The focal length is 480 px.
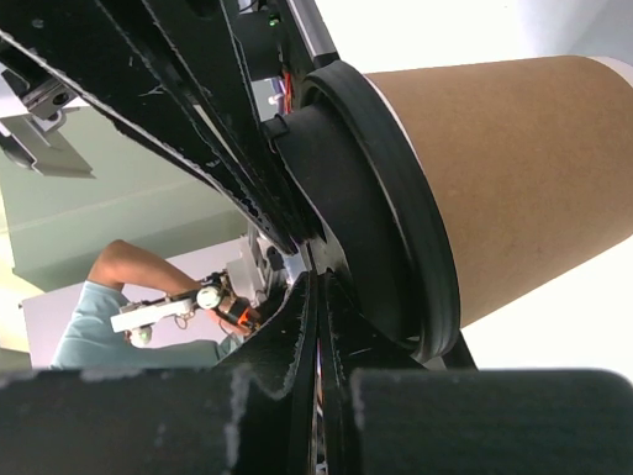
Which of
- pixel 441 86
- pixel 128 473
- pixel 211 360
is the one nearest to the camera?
pixel 128 473

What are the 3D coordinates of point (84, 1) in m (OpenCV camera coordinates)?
(-0.047, -0.048, 0.096)

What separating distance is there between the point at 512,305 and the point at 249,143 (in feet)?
0.551

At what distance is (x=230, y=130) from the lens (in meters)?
0.126

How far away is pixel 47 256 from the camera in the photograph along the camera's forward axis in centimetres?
189.8

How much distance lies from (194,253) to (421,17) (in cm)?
179.3

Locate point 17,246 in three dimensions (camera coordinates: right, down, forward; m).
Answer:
(-1.124, 0.032, 1.823)

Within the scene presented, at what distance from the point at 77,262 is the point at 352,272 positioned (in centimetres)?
209.6

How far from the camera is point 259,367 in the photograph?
0.256ft

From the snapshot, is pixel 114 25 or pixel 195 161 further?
pixel 195 161

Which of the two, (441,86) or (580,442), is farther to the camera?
(441,86)

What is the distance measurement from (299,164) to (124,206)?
1.849 m

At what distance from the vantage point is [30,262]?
189.5 centimetres

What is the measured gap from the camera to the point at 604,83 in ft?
0.423

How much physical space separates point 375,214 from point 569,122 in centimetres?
5.7

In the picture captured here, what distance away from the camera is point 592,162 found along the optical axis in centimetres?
12.0

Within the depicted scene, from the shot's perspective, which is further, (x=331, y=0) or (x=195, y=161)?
(x=331, y=0)

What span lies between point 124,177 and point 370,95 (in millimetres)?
1760

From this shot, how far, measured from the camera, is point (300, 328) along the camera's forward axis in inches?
3.79

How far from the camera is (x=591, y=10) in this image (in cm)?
14.7

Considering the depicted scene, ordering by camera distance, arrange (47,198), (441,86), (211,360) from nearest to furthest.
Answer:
(441,86)
(211,360)
(47,198)

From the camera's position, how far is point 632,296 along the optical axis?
0.166 metres

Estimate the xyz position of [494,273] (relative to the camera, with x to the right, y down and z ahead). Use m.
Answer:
(0.042, 0.008, 0.113)
